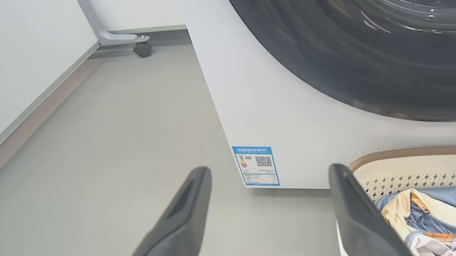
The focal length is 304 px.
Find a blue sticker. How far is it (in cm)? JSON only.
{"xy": [256, 164], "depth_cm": 46.5}
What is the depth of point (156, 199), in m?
0.555
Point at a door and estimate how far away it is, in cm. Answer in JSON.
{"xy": [363, 72], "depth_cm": 30.7}
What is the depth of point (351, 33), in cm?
29.1
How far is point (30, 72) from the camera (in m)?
0.792
